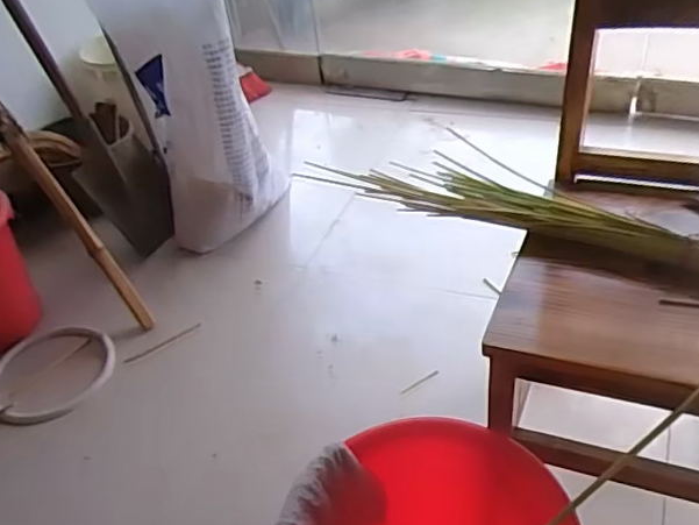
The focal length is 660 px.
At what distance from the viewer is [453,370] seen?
136.8cm

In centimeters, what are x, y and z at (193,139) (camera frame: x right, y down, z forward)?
(-36.7, -28.6, 159.3)

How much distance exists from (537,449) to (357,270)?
2.720ft

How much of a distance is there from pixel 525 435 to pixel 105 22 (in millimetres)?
1388

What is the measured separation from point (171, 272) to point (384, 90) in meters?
1.107

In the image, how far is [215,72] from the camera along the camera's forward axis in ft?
4.793

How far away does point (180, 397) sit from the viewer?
4.212ft

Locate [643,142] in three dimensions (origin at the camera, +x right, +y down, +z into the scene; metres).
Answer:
(0.922, -0.370, 2.082)

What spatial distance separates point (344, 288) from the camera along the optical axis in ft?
4.899

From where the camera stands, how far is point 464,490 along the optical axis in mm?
827

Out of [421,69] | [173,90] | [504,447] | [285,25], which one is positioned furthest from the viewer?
[285,25]

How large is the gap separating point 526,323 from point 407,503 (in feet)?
0.997

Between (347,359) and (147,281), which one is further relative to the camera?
(147,281)

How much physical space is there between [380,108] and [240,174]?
96.2 cm

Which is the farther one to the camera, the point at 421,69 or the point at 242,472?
the point at 421,69

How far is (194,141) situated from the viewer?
5.232ft

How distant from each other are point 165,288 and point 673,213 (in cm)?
119.8

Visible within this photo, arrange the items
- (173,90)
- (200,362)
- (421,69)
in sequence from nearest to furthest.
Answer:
(200,362) < (173,90) < (421,69)

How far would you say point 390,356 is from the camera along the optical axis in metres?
1.363

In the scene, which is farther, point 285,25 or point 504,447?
point 285,25

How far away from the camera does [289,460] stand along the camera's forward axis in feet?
3.883

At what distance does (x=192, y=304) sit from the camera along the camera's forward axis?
154.5cm

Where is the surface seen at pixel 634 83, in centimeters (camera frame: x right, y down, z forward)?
(84.2, -52.3, 198.0)
